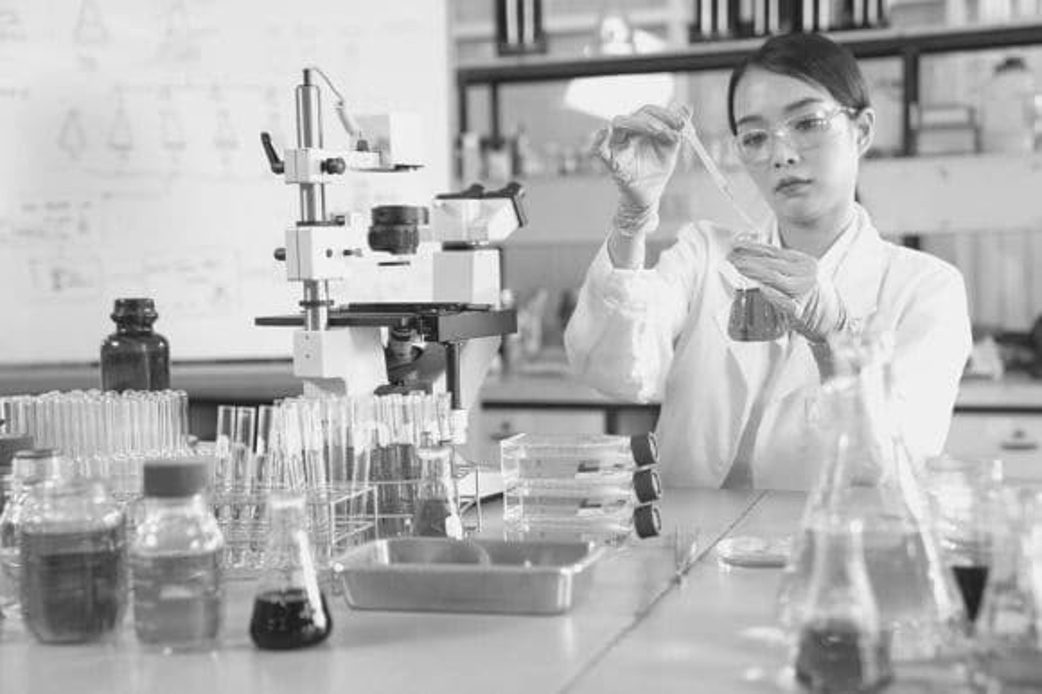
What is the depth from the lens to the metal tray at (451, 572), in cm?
143.7
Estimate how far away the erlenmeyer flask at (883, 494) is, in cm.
125.3
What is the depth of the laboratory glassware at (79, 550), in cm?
137.2
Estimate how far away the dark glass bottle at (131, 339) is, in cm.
213.7
